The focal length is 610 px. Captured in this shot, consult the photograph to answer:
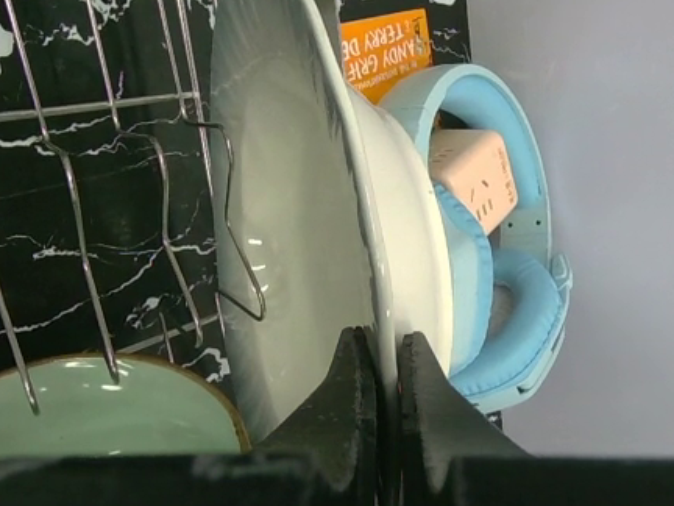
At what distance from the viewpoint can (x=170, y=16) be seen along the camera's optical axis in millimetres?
306

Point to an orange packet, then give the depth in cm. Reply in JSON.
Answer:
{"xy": [384, 36], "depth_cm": 36.8}

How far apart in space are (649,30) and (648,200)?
0.107 meters

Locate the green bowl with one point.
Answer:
(63,444)

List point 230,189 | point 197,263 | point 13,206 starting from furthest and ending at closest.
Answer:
1. point 197,263
2. point 13,206
3. point 230,189

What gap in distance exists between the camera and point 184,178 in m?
0.323

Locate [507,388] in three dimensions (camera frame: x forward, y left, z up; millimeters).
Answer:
(348, -100, -79)

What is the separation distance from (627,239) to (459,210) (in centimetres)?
16.5

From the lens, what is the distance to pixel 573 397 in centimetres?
48.7

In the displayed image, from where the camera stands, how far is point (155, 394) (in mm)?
257

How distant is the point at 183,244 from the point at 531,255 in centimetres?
23.4

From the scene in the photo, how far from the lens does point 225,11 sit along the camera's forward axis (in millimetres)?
201

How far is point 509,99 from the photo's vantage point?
15.28 inches

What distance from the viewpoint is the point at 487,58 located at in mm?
449

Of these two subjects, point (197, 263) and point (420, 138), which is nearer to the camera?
point (420, 138)

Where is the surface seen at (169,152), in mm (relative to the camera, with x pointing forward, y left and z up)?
(316, 83, 50)

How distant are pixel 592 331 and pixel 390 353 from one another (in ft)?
1.269

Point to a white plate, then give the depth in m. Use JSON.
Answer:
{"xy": [283, 192], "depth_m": 0.222}

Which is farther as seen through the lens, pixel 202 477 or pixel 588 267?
pixel 588 267

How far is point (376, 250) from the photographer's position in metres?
0.115
